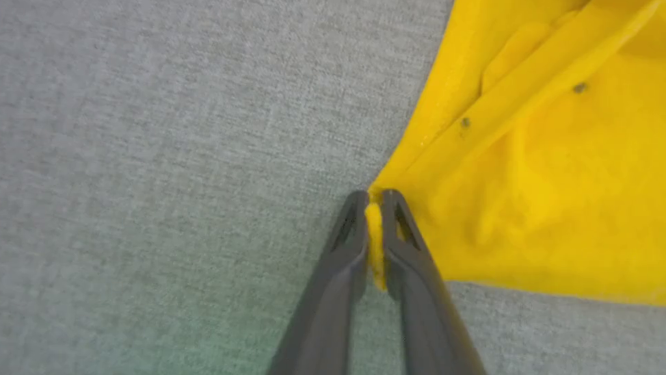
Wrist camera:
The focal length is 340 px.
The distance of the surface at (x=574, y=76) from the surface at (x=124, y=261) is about 0.151 metres.
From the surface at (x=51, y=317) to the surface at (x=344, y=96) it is 0.112 metres.
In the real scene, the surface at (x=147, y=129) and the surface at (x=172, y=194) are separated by 0.022 metres, point to point.
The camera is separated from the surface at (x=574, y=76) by 0.099 metres.
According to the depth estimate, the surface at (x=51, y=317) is 0.105 metres from the camera.
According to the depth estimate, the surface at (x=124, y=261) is 0.104 metres from the camera.
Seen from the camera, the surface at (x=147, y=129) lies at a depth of 0.107 metres.
